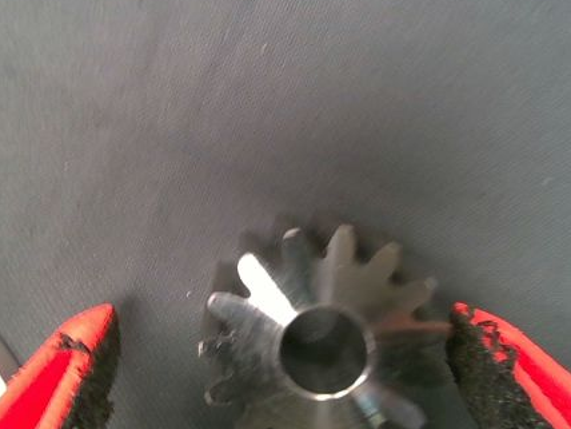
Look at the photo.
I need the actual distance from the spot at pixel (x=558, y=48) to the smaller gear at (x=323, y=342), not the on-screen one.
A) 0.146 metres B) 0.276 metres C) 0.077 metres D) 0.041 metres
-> C
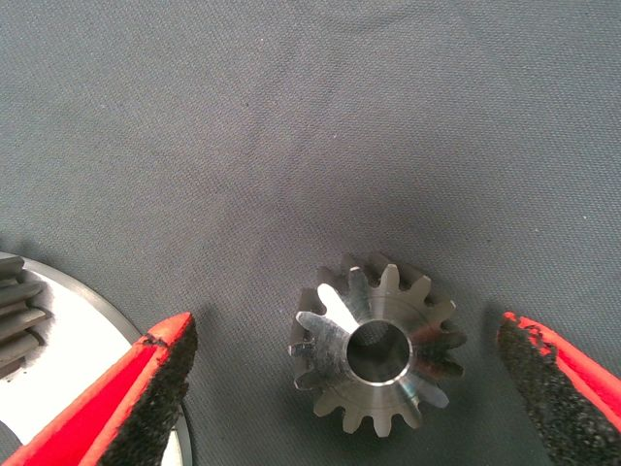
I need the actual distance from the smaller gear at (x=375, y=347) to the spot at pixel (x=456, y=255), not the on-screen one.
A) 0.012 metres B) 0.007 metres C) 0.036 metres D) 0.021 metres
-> C
